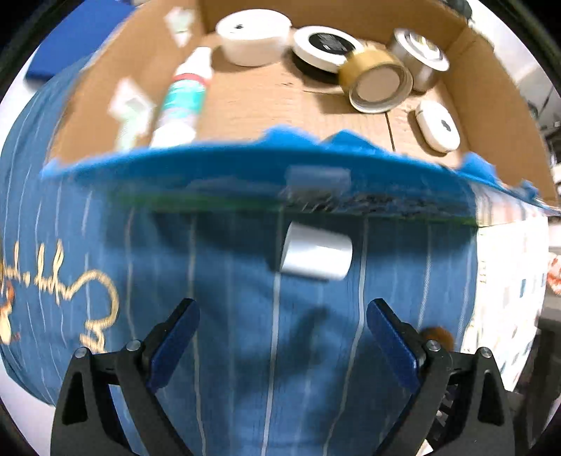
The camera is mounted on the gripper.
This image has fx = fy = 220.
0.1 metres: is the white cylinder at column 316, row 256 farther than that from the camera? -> Yes
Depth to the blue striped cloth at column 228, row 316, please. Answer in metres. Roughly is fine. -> ~0.15 metres
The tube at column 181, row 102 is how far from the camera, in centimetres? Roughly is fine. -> ~13 centimetres
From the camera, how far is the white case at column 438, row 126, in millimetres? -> ~139 millimetres
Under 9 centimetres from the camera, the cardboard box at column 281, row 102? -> No
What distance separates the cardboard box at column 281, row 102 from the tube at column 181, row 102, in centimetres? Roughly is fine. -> ~8 centimetres
